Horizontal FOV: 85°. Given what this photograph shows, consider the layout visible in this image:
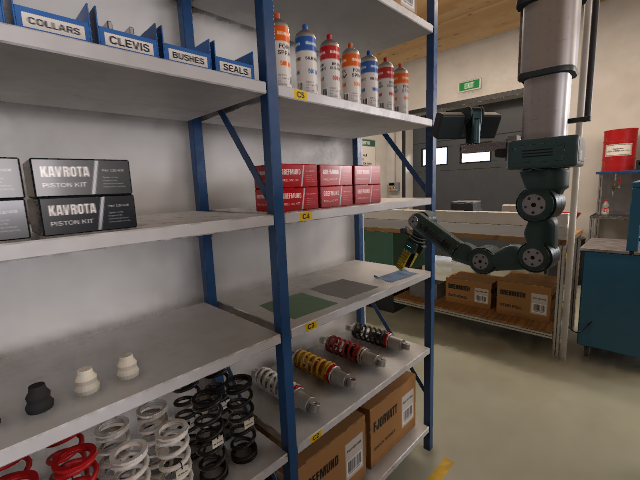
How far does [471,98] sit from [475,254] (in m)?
4.977

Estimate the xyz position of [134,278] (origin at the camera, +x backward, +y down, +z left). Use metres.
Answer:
(-1.150, 0.127, 0.610)

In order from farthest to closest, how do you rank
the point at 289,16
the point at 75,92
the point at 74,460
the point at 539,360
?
1. the point at 539,360
2. the point at 289,16
3. the point at 75,92
4. the point at 74,460

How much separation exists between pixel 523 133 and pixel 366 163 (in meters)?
5.120

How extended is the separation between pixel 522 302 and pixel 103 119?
10.223 ft

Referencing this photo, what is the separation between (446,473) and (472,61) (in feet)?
17.849

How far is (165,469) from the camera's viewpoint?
2.828 feet

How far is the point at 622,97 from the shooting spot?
13.501ft

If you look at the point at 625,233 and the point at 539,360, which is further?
the point at 625,233

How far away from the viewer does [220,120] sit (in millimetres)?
1218

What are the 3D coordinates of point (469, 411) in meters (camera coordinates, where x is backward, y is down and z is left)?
(-2.069, 1.015, -0.884)

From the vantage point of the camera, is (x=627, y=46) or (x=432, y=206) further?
(x=627, y=46)

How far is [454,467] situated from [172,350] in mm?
1502

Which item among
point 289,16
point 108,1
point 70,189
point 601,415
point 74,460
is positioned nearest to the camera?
point 70,189

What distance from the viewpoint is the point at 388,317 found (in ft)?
11.699

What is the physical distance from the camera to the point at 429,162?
1563 mm

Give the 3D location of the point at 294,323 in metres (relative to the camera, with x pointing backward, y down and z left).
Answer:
(-1.068, 0.255, 0.078)

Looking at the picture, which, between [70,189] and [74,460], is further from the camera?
[74,460]

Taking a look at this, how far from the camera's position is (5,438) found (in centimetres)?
60.7

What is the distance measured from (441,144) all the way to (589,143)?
2.100 m

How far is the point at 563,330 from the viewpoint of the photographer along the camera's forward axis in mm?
2562

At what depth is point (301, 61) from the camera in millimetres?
1066

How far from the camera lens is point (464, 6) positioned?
4113mm
